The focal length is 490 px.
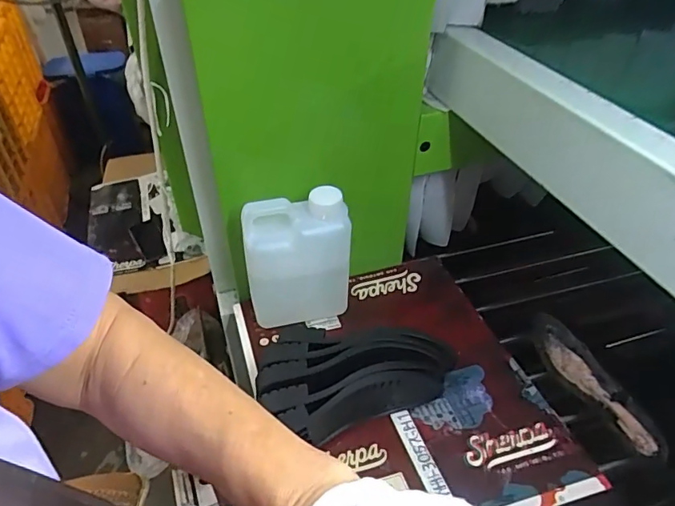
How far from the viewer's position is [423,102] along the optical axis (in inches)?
25.43

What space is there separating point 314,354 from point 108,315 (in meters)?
0.296

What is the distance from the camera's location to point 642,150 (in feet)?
1.235

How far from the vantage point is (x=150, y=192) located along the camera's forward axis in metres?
1.628

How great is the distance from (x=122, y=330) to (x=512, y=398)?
18.73 inches

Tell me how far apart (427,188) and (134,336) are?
0.534 m

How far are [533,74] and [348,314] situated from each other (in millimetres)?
385

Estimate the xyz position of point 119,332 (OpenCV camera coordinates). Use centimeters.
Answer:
(-14.2, 5.2, 30.8)

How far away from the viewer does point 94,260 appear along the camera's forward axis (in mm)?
279

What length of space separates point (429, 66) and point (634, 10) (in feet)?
0.965

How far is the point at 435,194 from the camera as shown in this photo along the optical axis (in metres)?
0.764

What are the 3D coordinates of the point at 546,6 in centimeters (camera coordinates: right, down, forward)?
(26.0, -30.9, 63.9)

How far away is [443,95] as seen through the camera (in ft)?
2.106

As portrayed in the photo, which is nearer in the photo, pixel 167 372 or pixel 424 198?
pixel 167 372

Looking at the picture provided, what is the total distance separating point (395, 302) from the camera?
29.14 inches

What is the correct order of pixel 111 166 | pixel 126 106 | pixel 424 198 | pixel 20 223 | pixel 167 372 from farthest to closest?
1. pixel 126 106
2. pixel 111 166
3. pixel 424 198
4. pixel 167 372
5. pixel 20 223

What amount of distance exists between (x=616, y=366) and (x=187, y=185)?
629mm

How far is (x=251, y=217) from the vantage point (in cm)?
57.4

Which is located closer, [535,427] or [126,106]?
[535,427]

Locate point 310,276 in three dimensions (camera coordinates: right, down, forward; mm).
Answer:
(-35, 29, 609)

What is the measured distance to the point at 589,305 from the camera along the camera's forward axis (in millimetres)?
794

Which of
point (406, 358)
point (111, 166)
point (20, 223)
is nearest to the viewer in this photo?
point (20, 223)

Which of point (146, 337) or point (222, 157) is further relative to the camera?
point (222, 157)
